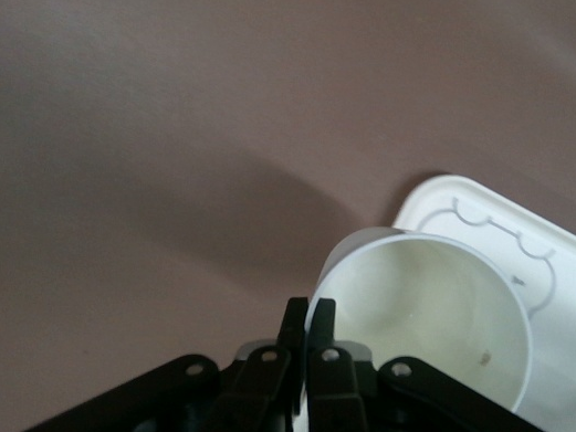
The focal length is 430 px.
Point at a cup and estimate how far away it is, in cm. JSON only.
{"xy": [416, 294], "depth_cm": 21.7}
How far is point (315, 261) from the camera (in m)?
0.28
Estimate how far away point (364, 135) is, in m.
0.28
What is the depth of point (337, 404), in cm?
9.0
